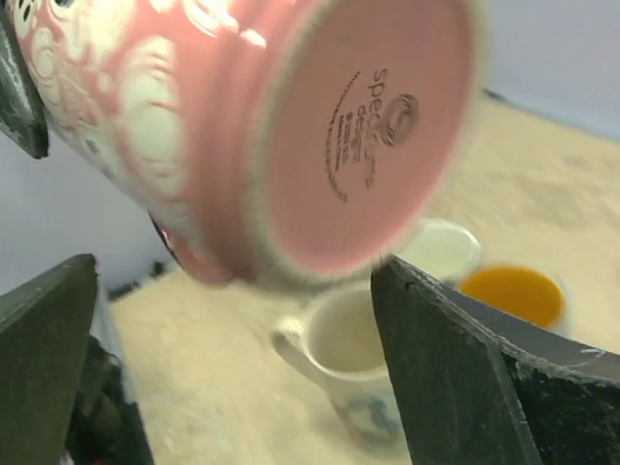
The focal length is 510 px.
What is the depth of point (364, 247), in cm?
12.7
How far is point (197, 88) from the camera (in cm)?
9.9
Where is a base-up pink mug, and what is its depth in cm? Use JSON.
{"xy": [253, 45], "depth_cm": 9.0}
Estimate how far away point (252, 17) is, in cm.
9.1
